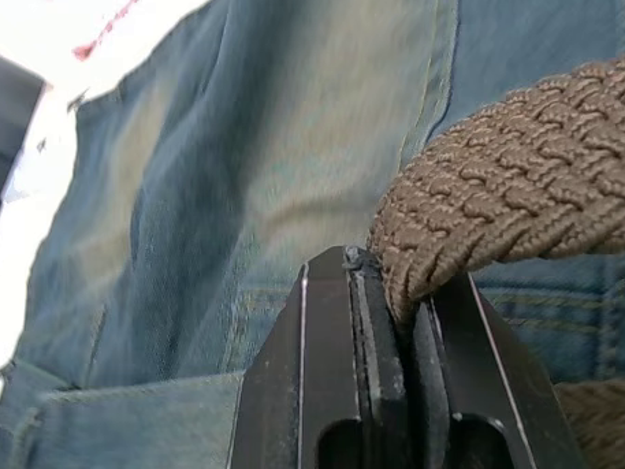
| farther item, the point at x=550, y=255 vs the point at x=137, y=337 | the point at x=137, y=337 |
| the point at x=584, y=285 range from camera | 11.5 centimetres |
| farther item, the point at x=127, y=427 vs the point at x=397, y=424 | the point at x=127, y=427 |
